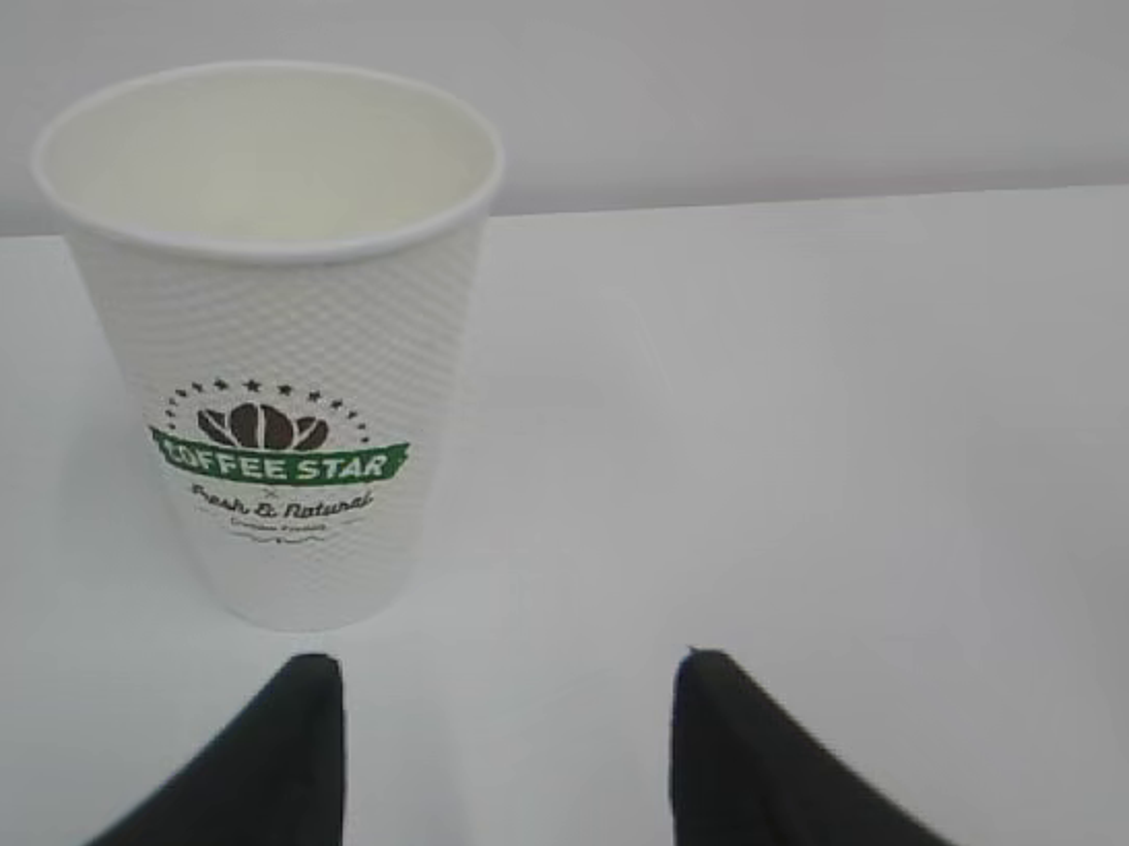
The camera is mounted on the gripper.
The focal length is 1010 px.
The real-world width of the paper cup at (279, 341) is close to 76 millimetres.
